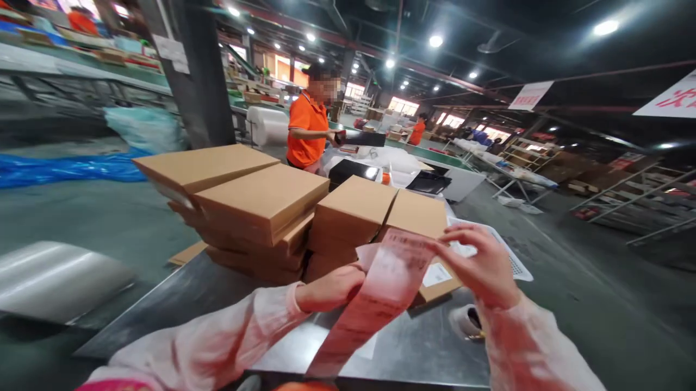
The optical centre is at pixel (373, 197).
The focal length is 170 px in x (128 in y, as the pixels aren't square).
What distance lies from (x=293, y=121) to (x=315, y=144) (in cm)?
23.9

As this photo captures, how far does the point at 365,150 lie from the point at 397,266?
1962mm

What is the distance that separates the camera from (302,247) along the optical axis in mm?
452

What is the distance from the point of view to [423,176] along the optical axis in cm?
111.8

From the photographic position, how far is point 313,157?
1.337 m

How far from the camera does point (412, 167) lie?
1709 millimetres

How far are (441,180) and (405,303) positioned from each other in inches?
41.98

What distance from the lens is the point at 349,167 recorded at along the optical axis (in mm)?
913

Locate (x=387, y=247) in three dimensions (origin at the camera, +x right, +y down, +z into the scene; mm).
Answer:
(20, 95, 246)

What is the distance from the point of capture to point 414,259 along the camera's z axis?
0.244m

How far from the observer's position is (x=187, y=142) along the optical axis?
2.136 m

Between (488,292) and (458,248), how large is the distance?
0.195ft

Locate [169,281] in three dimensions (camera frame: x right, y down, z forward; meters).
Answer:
(-0.556, 0.306, 0.469)

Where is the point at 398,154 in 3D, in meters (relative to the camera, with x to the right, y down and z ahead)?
(0.283, -0.640, 1.949)

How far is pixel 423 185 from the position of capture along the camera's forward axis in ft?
3.971

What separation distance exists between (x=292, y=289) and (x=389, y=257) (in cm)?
14.5

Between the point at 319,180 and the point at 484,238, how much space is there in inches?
13.81

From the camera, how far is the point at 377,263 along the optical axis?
0.241 metres
